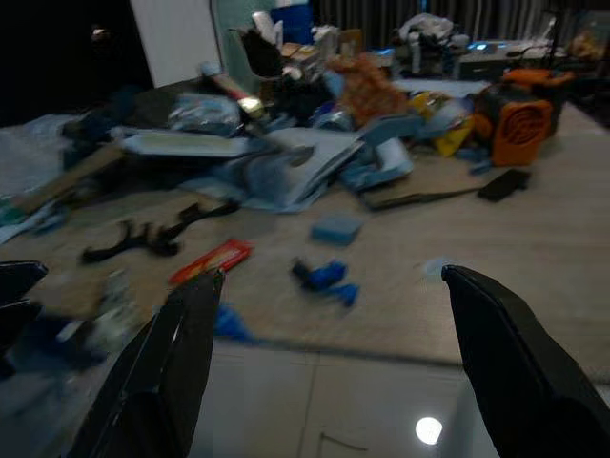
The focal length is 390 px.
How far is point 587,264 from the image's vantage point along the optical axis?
0.31m

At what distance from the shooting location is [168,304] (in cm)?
8.6

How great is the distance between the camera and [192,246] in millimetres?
375

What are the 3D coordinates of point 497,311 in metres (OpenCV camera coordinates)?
(0.041, 0.019, 0.083)

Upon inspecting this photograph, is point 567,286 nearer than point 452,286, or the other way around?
point 452,286

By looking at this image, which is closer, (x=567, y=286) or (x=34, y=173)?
(x=567, y=286)

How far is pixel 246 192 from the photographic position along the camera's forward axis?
0.46m

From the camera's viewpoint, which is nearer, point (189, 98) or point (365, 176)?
point (365, 176)

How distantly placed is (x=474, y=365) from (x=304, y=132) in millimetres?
451

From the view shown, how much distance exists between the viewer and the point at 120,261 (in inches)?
14.41

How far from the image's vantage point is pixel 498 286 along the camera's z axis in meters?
0.09

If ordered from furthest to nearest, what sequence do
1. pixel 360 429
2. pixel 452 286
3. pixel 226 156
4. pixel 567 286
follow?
pixel 226 156, pixel 567 286, pixel 360 429, pixel 452 286

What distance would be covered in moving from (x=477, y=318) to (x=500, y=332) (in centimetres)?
1.0

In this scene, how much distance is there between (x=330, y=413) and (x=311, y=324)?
0.07 meters

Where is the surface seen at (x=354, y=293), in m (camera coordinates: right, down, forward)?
(0.038, 0.053, 0.298)

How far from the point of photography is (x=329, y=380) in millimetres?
244

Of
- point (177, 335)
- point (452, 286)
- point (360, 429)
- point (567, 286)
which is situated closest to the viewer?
point (177, 335)

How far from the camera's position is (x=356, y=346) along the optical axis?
0.857ft

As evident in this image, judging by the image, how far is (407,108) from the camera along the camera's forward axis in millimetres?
544

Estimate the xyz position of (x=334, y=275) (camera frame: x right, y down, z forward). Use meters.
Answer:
(0.024, 0.041, 0.308)

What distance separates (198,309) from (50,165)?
53.3 centimetres

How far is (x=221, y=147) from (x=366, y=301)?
29.6 cm

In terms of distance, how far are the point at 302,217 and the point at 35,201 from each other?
31.7 cm
